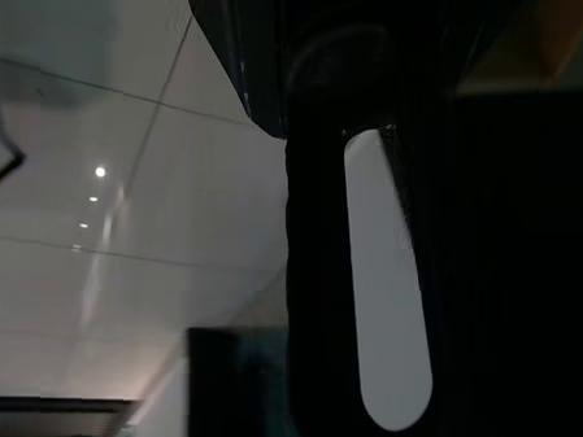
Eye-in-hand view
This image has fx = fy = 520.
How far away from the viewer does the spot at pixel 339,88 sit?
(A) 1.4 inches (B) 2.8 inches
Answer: B
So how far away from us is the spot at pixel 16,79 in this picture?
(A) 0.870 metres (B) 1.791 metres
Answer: A
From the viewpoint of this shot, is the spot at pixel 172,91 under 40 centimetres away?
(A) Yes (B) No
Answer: B
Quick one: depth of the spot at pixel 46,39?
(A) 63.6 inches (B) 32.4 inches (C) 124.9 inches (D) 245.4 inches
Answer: B
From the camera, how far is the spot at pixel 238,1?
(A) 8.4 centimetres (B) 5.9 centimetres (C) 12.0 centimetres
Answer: B
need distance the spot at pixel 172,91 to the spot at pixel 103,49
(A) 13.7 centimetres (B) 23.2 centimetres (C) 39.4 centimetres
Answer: A
